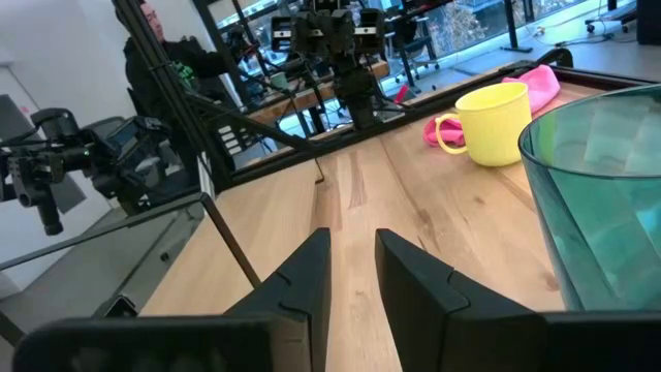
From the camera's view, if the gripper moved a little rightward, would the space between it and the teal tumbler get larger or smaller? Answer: smaller
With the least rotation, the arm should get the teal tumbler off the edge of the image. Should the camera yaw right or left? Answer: left
